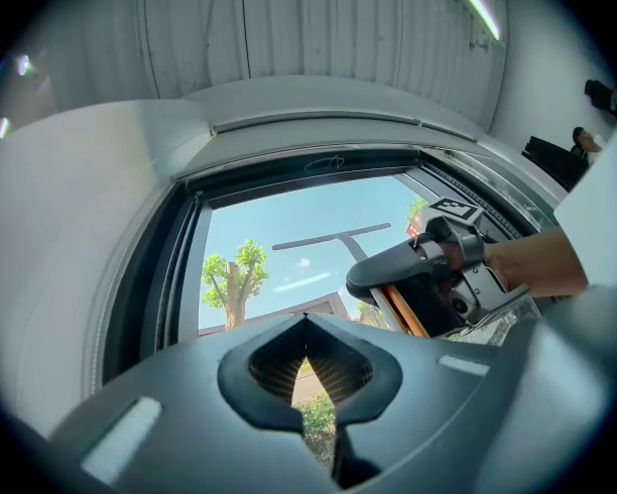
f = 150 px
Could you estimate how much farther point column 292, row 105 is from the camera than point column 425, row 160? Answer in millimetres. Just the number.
301

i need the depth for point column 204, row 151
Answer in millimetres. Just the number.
417

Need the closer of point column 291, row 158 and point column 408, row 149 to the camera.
point column 291, row 158

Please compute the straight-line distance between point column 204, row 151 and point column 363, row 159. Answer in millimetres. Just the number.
545

